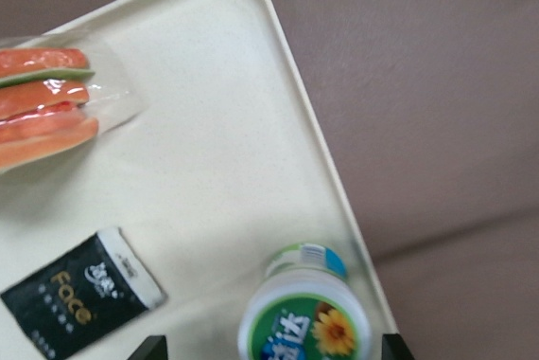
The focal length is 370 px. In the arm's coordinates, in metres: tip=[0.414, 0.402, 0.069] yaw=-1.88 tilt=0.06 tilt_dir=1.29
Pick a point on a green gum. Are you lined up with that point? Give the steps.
Green gum: at (305, 338)
Where the gripper would land: (278, 336)
Offset right in the picture ≈ 0.012 m
Offset up in the picture ≈ 0.000 m
Picture right, in the arm's axes = (cos(yaw), sin(yaw)) = (cos(-1.88), sin(-1.88)) = (-0.304, -0.953)
Picture up, in the arm's axes = (-sin(yaw), cos(yaw)) = (0.953, -0.304)
Move = offset right * picture right + offset up * picture up = 0.012 * (-0.304, -0.953) + 0.000 * (0.953, -0.304) = (-0.004, -0.011) m
New position = tip + move = (0.414, 0.402) + (-0.004, -0.011) = (0.410, 0.391) m
Length of the move = sqrt((-0.004)^2 + (-0.011)^2) = 0.012 m
Lined up (within 0.02 m)? 0.012 < 0.02, so yes
